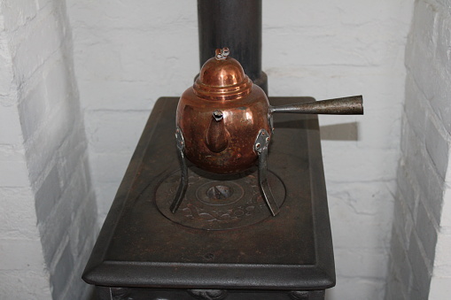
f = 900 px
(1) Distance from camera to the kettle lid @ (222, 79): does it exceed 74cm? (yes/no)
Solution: Yes.
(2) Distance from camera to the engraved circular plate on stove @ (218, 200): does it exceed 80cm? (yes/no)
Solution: Yes.
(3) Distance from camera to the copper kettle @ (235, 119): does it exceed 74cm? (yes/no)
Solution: Yes.
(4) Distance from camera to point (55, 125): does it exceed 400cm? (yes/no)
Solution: No.
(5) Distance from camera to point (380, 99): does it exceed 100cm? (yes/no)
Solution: Yes.
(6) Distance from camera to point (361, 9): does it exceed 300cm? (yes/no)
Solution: No.
